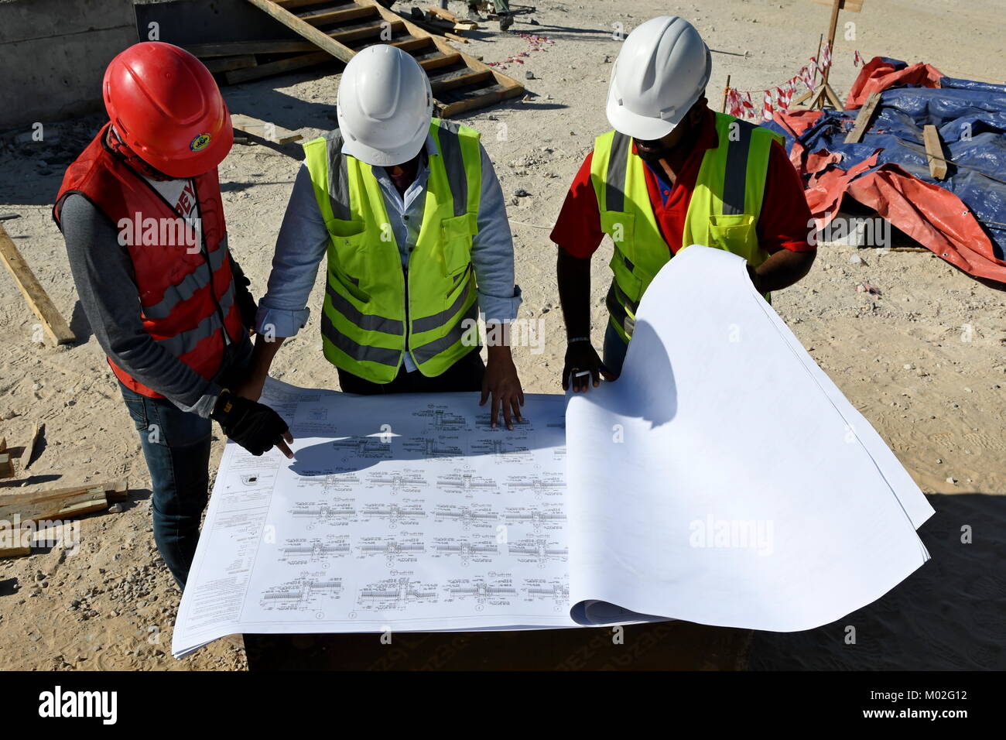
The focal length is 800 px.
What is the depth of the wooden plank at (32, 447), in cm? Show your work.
Edges: (41, 423), (28, 468)
Real size ≈ 23.7 cm
Size in pixels = √((41 - 28)² + (468 - 423)²) = 47 px
Depth = focal length × real size / size in pixels = 800 × 23.7 / 47 = 403.4 cm
